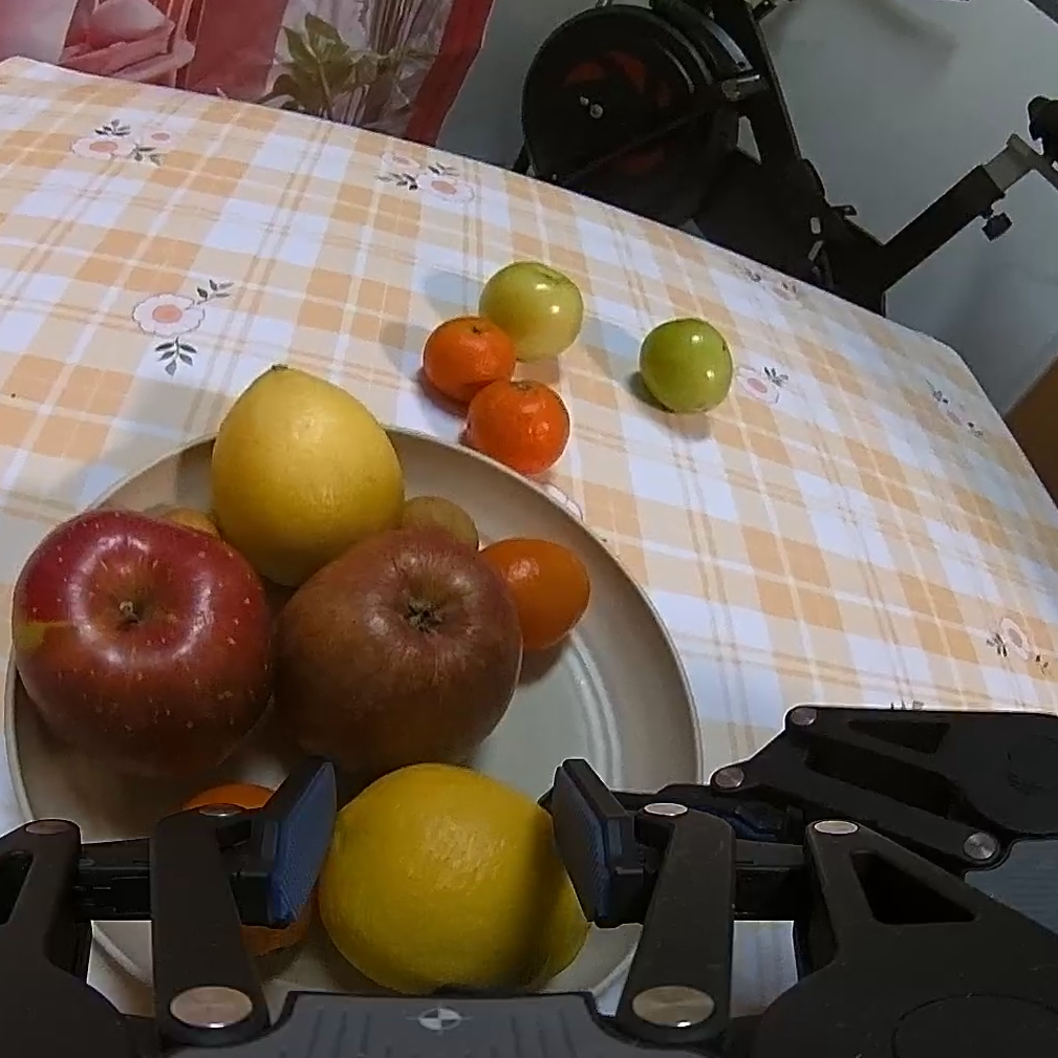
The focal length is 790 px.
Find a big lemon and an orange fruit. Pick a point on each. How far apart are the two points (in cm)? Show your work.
Big lemon: at (309, 479), depth ~ 20.4 cm
Orange fruit: at (548, 583), depth ~ 23.2 cm
Gap in the image plane ~ 7.2 cm
Depth gap = 23.2 - 20.4 = 2.8 cm
Total distance = sqrt(gap in the image plane**2 + depth gap**2) = sqrt(7.2**2 + 2.8**2) = 7.7 cm
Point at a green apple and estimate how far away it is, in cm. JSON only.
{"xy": [531, 299], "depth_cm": 32.8}
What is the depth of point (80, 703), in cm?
15.1
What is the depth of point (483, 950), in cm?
13.7
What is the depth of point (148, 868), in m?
0.090
